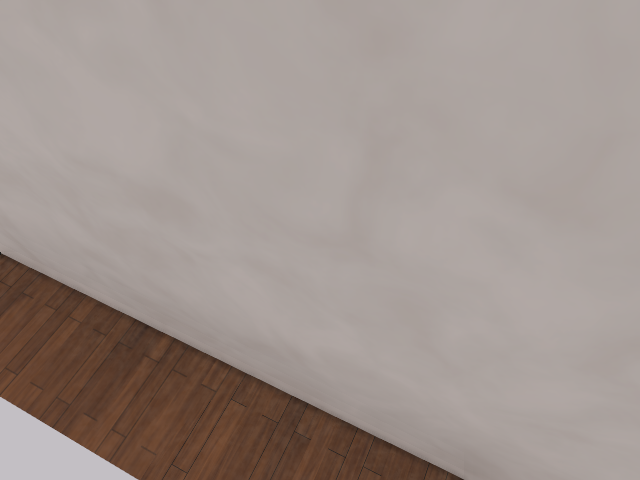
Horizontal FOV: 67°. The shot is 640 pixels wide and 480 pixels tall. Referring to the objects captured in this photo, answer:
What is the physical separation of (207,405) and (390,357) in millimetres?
1254

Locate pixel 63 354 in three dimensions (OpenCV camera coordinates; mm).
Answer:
(-1377, 615, 2580)

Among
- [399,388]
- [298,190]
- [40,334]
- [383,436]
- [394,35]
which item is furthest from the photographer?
[40,334]

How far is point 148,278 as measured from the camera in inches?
80.57

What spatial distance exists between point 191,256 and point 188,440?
1.14m

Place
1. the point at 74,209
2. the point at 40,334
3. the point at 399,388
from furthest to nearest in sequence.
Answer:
the point at 40,334 > the point at 74,209 > the point at 399,388

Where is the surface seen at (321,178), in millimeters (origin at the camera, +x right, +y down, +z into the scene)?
(3, -130, 1014)

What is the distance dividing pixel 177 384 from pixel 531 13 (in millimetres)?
2360

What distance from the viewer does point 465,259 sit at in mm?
1002

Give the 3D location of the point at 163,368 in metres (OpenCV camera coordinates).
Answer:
(-0.822, 0.675, 2.523)

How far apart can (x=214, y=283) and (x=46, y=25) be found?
96.3cm

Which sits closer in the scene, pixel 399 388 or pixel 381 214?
pixel 381 214

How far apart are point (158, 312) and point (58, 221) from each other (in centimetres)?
64.3

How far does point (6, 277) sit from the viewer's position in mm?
2875

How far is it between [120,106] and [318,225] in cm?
55.3

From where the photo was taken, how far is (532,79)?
65.1 cm

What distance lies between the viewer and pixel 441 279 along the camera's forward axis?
3.590 ft

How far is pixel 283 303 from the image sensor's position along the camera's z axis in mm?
1601

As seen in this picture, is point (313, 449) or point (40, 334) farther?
point (40, 334)

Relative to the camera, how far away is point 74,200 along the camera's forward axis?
1.75m

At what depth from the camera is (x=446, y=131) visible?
2.556 ft

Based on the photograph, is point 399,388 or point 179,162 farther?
point 399,388

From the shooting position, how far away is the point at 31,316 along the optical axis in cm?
271.8
